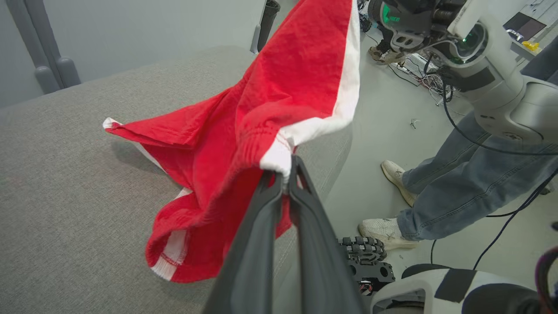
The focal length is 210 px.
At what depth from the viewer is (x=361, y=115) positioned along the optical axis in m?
1.318

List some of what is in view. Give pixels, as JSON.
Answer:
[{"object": "white hem", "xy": [279, 157]}]

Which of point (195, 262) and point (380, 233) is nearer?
point (195, 262)

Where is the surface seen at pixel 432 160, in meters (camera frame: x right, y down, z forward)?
(0.598, 0.042, 0.811)

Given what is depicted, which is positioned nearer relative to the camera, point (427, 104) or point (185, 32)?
point (185, 32)

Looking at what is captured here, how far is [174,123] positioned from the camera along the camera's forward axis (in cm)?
27.9

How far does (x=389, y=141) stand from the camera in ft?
4.072

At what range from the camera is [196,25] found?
2.767 ft

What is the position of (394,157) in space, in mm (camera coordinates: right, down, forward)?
(635, 42, 1155)

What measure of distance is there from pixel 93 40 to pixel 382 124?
1.424 meters

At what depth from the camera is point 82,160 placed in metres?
0.279

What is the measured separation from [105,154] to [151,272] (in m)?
0.179

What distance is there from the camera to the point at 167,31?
2.495 feet

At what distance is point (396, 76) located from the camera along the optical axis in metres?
2.039

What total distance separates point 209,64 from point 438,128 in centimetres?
176.9

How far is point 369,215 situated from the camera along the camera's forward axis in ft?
2.789

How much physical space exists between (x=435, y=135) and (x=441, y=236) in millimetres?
1079
